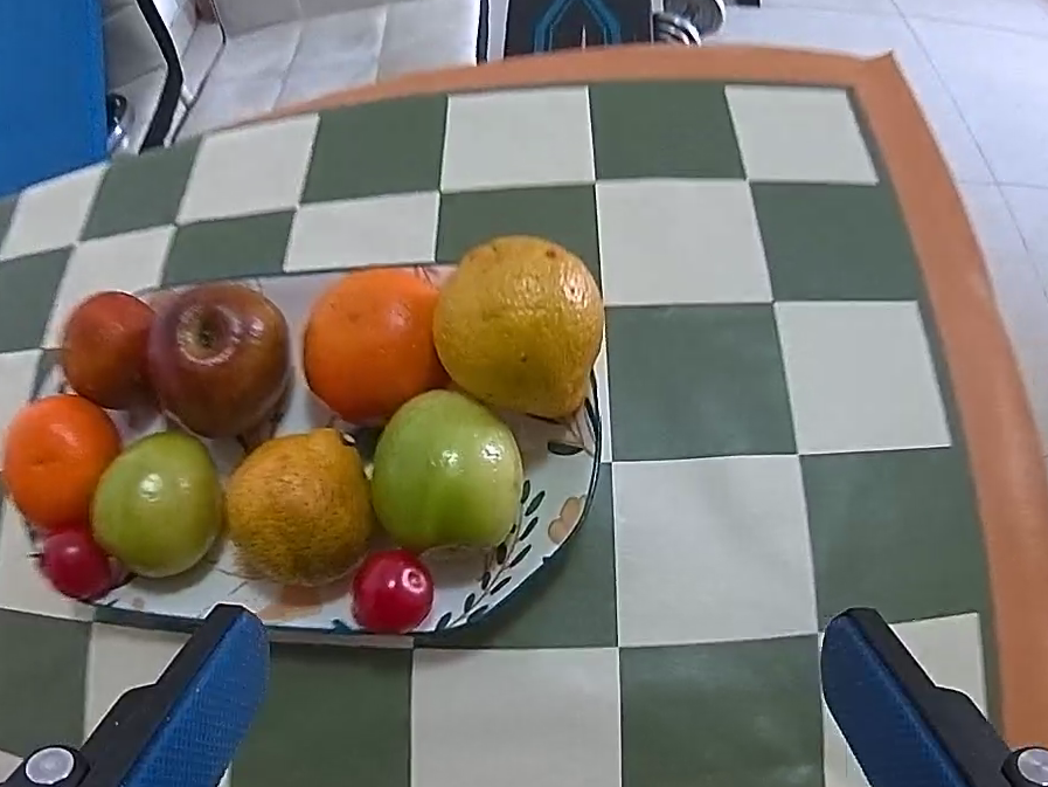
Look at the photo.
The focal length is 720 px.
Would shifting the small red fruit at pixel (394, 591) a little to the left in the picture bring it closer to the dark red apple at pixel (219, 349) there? yes
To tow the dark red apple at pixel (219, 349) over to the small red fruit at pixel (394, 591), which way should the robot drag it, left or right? right
